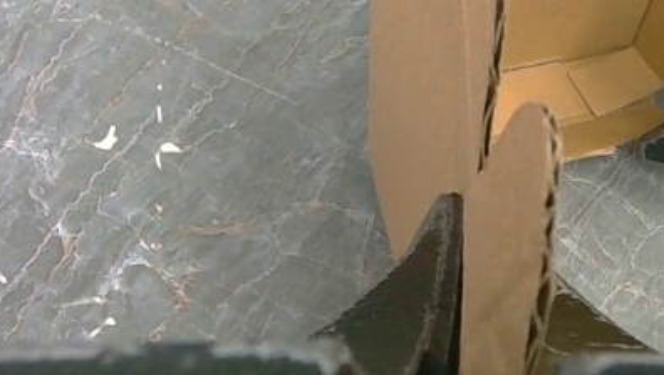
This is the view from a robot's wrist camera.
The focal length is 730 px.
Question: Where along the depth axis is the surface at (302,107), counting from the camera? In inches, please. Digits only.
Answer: 12.8

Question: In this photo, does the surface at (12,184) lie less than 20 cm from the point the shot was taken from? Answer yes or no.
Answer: No.

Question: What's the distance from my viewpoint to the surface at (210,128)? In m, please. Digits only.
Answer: 0.323

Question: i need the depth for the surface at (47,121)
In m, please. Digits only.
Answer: 0.326

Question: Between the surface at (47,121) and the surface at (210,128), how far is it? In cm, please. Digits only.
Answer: 6.5

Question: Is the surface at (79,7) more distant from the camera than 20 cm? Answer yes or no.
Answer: Yes.

